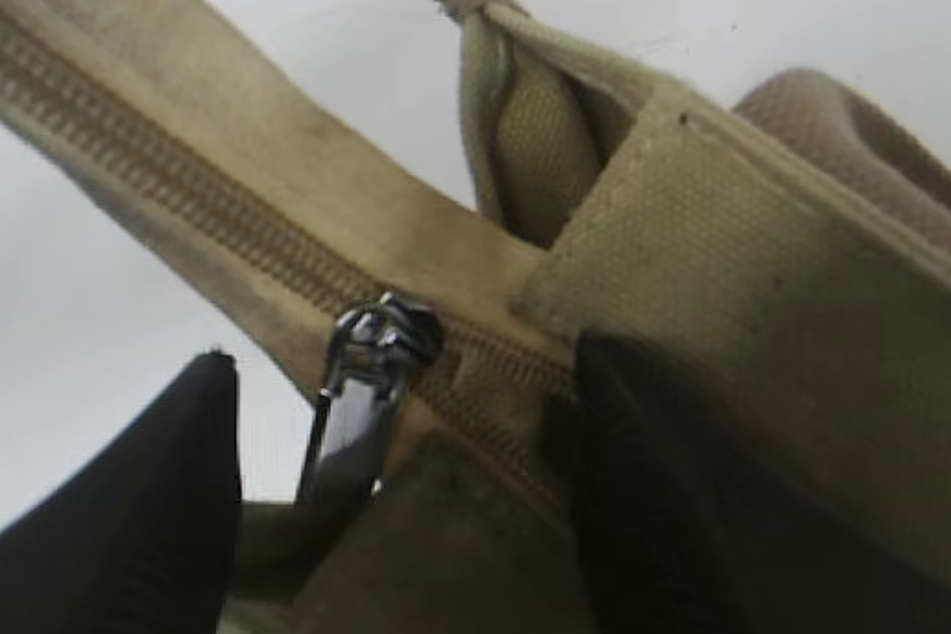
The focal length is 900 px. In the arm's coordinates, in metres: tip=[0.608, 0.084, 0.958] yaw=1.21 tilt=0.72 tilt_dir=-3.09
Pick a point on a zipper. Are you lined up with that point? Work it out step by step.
Zipper: at (96, 130)
Going straight down, the gripper lands at: (407, 424)
Offset right in the image ≈ -0.024 m
Offset up in the image ≈ 0.032 m
Image right, in the arm's axes = (cos(yaw), sin(yaw)) = (cos(1.21), sin(1.21)) = (0.353, 0.936)
Image up, in the arm's axes = (-sin(yaw), cos(yaw)) = (-0.936, 0.353)
Move = offset right * image right + offset up * image up = -0.024 * (0.353, 0.936) + 0.032 * (-0.936, 0.353) = (-0.038, -0.011) m
Goal = tip + move = (0.608, 0.084) + (-0.038, -0.011) = (0.570, 0.073) m
Distance to move = sqrt((-0.038)^2 + (-0.011)^2) = 0.040 m
Lined up (within 0.02 m)? 0.040 >= 0.02, so no
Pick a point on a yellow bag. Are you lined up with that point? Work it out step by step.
Yellow bag: at (782, 324)
Going straight down, the gripper lands at: (407, 424)
Offset right in the image ≈ 0.047 m
Offset up in the image ≈ 0.011 m
Image right, in the arm's axes = (cos(yaw), sin(yaw)) = (cos(1.21), sin(1.21)) = (0.353, 0.936)
Image up, in the arm's axes = (-sin(yaw), cos(yaw)) = (-0.936, 0.353)
Move = offset right * image right + offset up * image up = 0.047 * (0.353, 0.936) + 0.011 * (-0.936, 0.353) = (0.006, 0.048) m
Goal = tip + move = (0.608, 0.084) + (0.006, 0.048) = (0.614, 0.132) m
Distance to move = sqrt(0.006^2 + 0.048^2) = 0.048 m
Lined up (within 0.02 m)? 0.048 >= 0.02, so no
